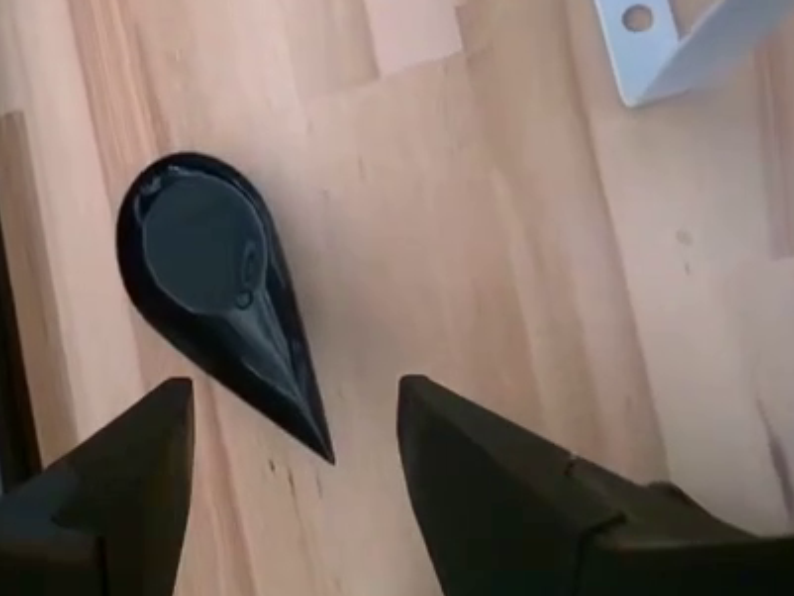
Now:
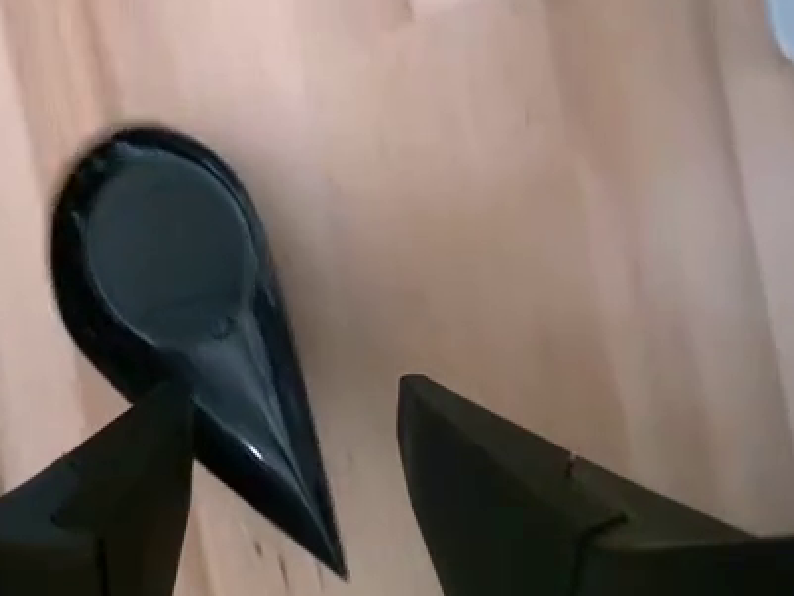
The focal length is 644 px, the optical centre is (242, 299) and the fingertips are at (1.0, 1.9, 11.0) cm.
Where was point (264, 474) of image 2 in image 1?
[277, 391]
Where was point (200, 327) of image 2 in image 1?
[229, 300]
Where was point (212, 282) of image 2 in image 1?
[237, 267]
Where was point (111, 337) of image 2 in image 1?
[164, 307]
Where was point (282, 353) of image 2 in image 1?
[290, 318]
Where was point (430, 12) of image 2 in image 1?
[391, 72]
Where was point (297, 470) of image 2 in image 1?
[300, 388]
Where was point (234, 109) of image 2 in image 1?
[254, 139]
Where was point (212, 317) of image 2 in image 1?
[237, 293]
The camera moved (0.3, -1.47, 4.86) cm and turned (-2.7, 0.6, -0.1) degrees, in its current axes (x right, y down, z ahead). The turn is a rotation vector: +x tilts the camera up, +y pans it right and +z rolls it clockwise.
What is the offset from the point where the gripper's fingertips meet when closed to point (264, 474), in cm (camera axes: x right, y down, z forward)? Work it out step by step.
Match in image 1: (277, 391)
Lens distortion: small
Corrected for the turn = (277, 391) rotated by (2.7, -0.6, 0.1) degrees = (270, 360)
Disparity in y = 360 - 474 = -114 px
Pixels from centre = 360 - 299 = 61 px
Depth = (focal length * move down - pixels from centre * move ahead) / disparity = (644 * (-1.47) - 61 * 4.86) / (-114) = (-946.68 - 296.46) / (-114) = -1243.14 / (-114) = 10.9 cm
Right of the camera = (x - centre x) * depth / focal length = (264 - 242) * 10.9 / 644 = 0.4 cm
Down from the camera = (y - centre y) * depth / focal length = (474 - 299) * 10.9 / 644 = 3.0 cm
Offset = (right, down, depth) - fingertips = (0.4, 3.0, 10.9) - (1.0, 1.9, 11.0) = (-0.6, 1.1, -0.1) cm
Between the fingers? yes
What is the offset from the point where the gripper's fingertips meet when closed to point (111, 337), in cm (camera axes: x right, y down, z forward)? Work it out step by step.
Match in image 1: (164, 307)
Lens distortion: small
Corrected for the turn = (164, 307) rotated by (2.7, -0.6, 0.1) degrees = (157, 276)
Disparity in y = 276 - 337 = -61 px
Pixels from centre = 276 - 299 = -23 px
Depth = (focal length * move down - pixels from centre * move ahead) / disparity = (644 * (-1.47) - (-23) * 4.86) / (-61) = (-946.68 - (-111.78)) / (-61) = -834.9 / (-61) = 13.7 cm
Right of the camera = (x - centre x) * depth / focal length = (111 - 242) * 13.7 / 644 = -2.8 cm
Down from the camera = (y - centre y) * depth / focal length = (337 - 299) * 13.7 / 644 = 0.8 cm
Offset = (right, down, depth) - fingertips = (-2.8, 0.8, 13.7) - (1.0, 1.9, 11.0) = (-3.8, -1.1, 2.7) cm
Between the fingers? no
